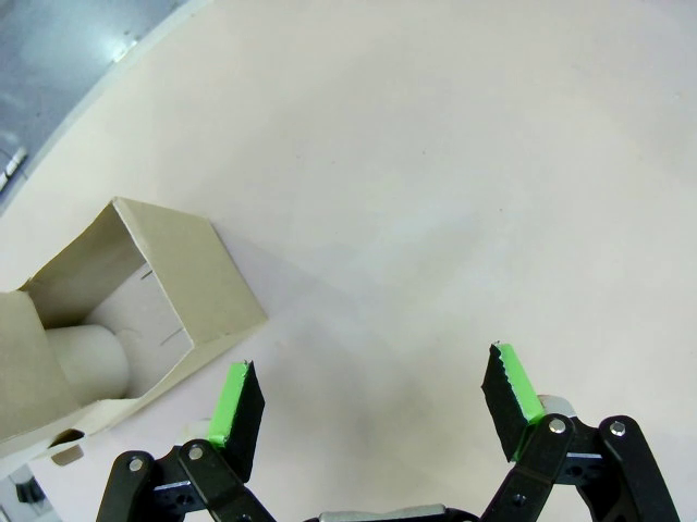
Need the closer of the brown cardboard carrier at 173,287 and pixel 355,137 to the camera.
brown cardboard carrier at 173,287
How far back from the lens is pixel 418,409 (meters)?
0.230
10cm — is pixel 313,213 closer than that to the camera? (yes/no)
No.
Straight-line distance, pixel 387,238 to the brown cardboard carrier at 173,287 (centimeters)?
12.8
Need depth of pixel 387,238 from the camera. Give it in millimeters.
238
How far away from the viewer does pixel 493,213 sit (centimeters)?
22.9
